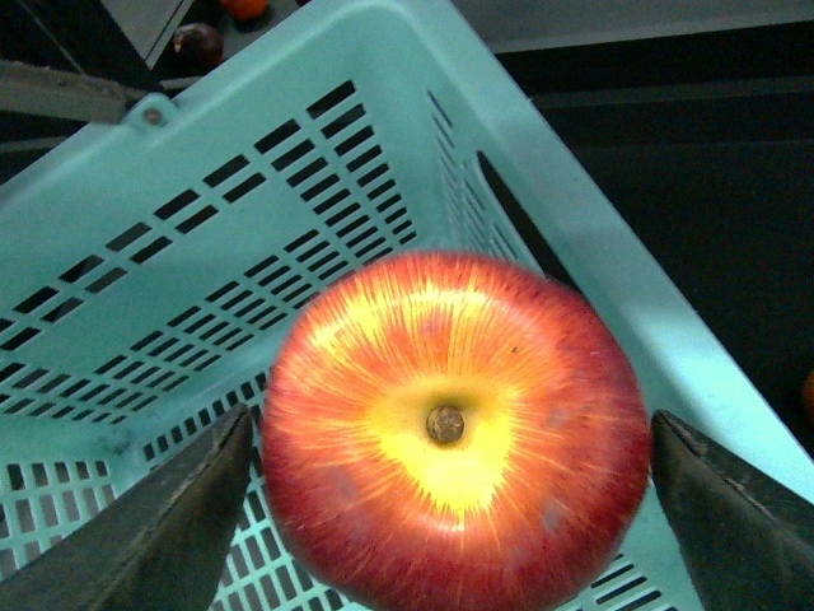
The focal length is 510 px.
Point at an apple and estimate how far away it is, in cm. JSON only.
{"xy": [509, 368], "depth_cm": 8.3}
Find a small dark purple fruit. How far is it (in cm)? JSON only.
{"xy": [197, 46], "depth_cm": 88.0}
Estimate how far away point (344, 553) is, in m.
0.08
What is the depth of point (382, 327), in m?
0.08
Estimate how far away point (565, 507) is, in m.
0.08
